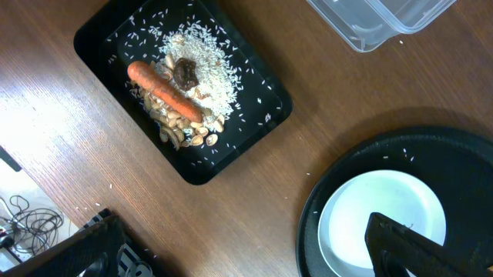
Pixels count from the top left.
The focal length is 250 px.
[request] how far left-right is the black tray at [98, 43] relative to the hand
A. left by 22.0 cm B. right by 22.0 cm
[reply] A
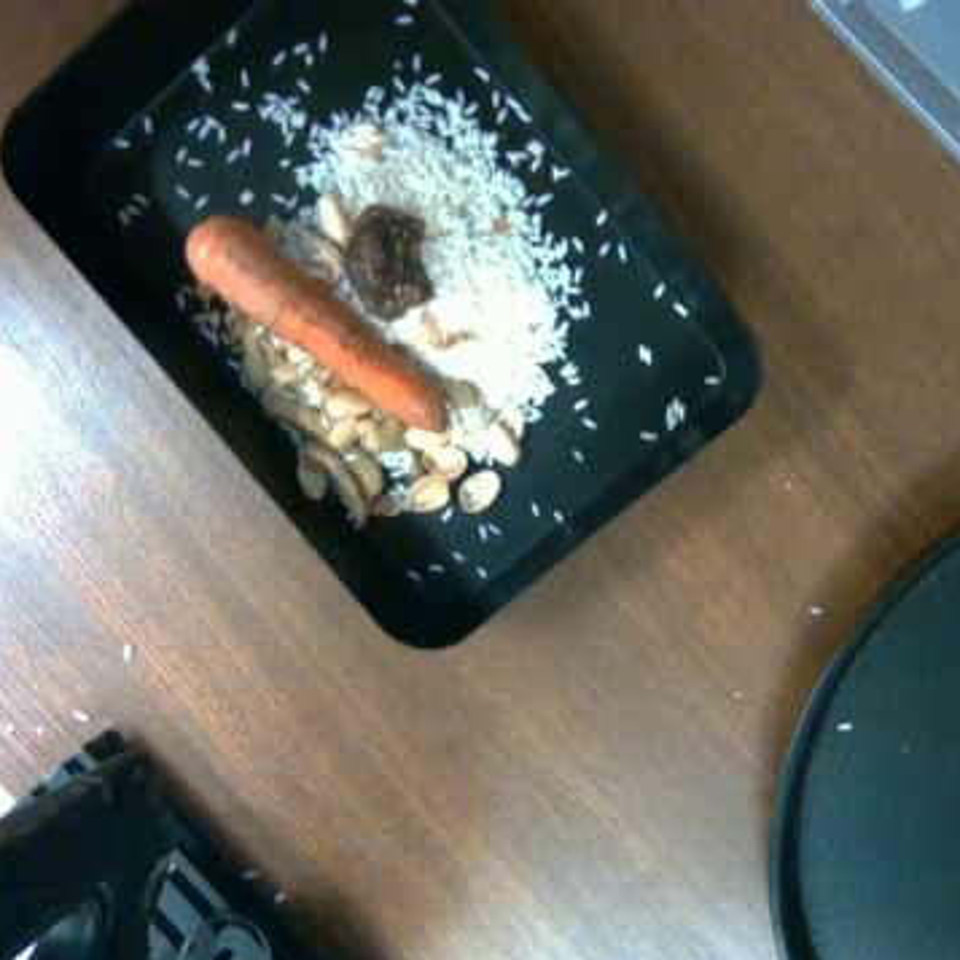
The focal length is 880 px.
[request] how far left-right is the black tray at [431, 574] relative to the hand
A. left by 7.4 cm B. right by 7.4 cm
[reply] A
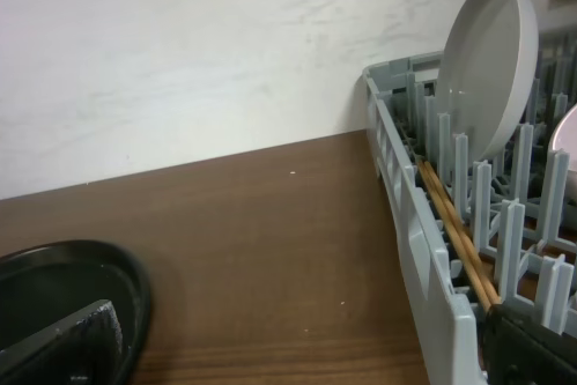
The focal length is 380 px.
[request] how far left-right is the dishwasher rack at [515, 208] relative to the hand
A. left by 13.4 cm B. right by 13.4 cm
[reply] B
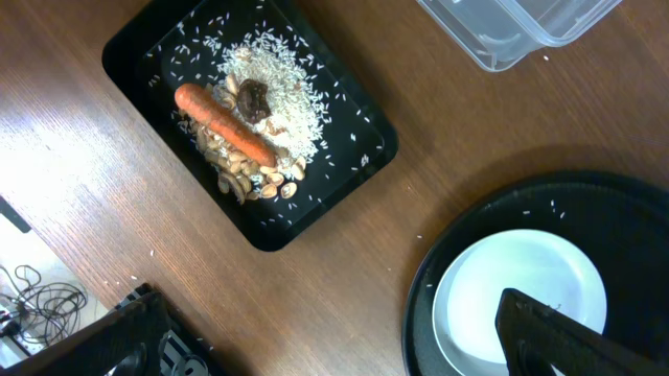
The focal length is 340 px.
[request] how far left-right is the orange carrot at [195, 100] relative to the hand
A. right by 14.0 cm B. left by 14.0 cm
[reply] B
